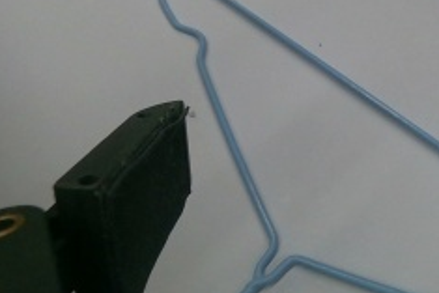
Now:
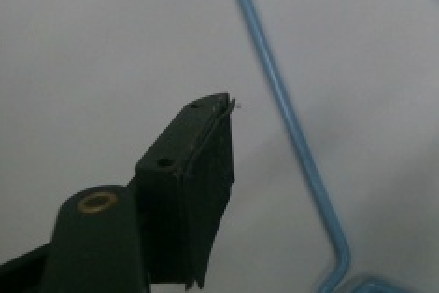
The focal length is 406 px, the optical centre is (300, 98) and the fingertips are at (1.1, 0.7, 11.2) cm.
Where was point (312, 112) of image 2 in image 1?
[260, 146]
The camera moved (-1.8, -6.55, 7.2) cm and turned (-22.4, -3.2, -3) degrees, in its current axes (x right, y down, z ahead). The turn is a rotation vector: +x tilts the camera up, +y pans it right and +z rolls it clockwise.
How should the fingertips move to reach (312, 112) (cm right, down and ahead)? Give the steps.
Match in image 1: (260, 146)
Lens distortion: small
Without the rotation = (260, 146) rotated by (22.4, 3.2, 3) degrees = (284, -17)
Shift in y = -17 - 112 = -129 px
Pixels from centre = -17 - 98 = -115 px
Depth = (focal length * move down - pixels from centre * move ahead) / shift = (406 * (-6.55) - (-115) * 7.2) / (-129) = (-2659.3 - (-828)) / (-129) = -1831.3 / (-129) = 14.2 cm
Right of the camera = (x - centre x) * depth / focal length = (312 - 300) * 14.2 / 406 = 0.4 cm
Down from the camera = (y - centre y) * depth / focal length = (112 - 98) * 14.2 / 406 = 0.5 cm
From the fingertips = (right, down, depth) - fingertips = (0.4, 0.5, 14.2) - (1.1, 0.7, 11.2) = (-0.7, -0.2, 3.0) cm
If I closed now, would that point be between the fingertips? no
